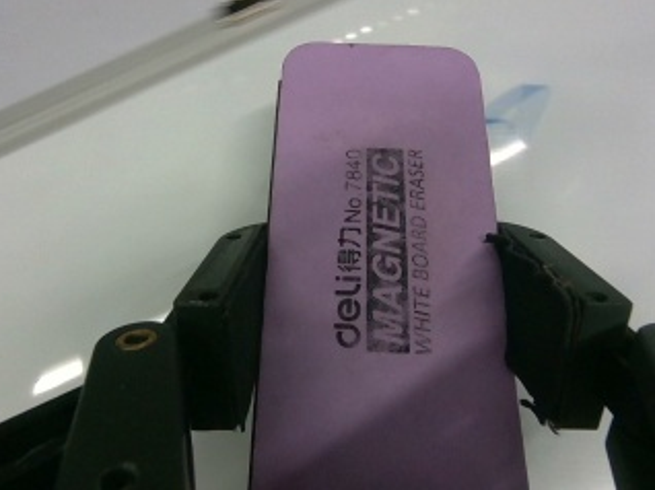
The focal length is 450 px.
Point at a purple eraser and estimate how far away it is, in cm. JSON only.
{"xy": [388, 412], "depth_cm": 7.8}
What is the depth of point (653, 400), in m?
0.056
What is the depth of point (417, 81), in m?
0.102
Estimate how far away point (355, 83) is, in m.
0.102
